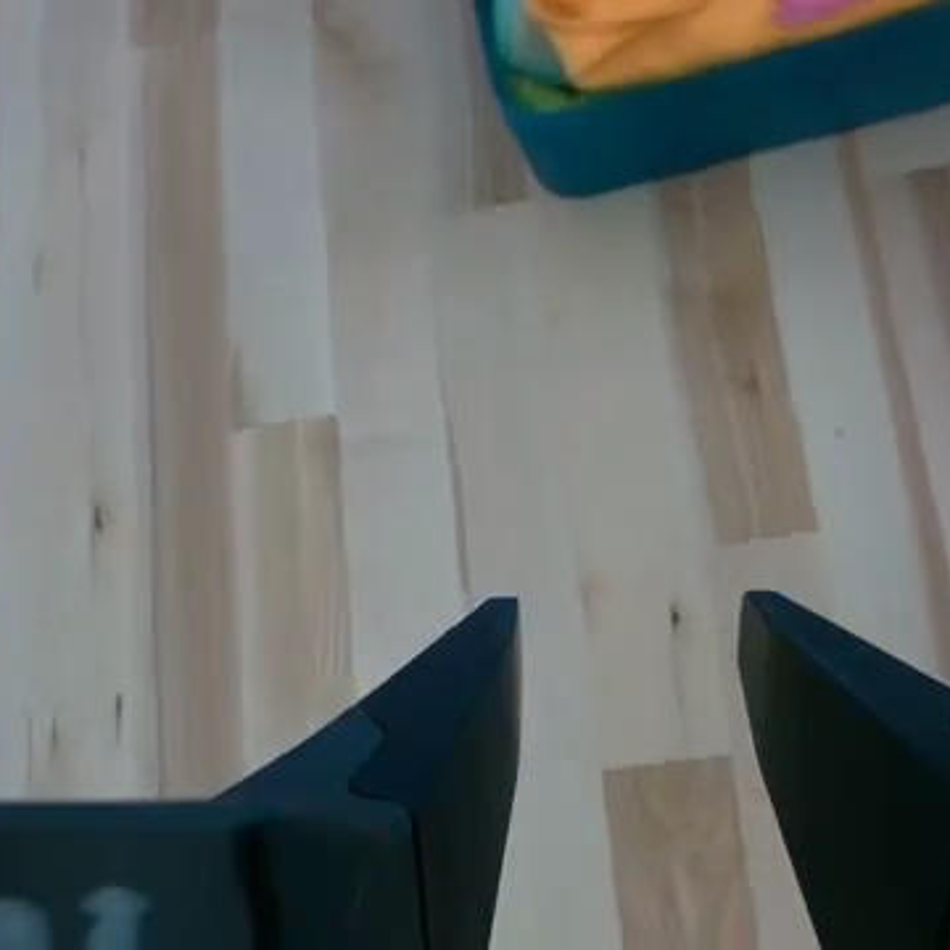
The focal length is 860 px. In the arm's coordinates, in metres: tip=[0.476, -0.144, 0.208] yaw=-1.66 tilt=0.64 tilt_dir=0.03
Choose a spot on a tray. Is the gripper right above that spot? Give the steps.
Tray: at (803, 106)
Going straight down, the gripper lands at: (631, 701)
Error right in the picture ≈ 0.073 m
Error up in the picture ≈ 0.217 m
Picture right, in the arm's axes = (cos(yaw), sin(yaw)) = (cos(-1.66), sin(-1.66)) = (-0.089, -0.996)
Picture up, in the arm's axes = (-sin(yaw), cos(yaw)) = (0.996, -0.089)
Move = error right · picture right + error up · picture up = 0.073 · (-0.089, -0.996) + 0.217 · (0.996, -0.089) = (0.210, -0.092) m
Goal = tip + move = (0.476, -0.144) + (0.210, -0.092) = (0.686, -0.236) m
Distance to move = √(0.210² + (-0.092)²) = 0.229 m
Lined up (within 0.02 m)? 0.229 ≥ 0.02, so no
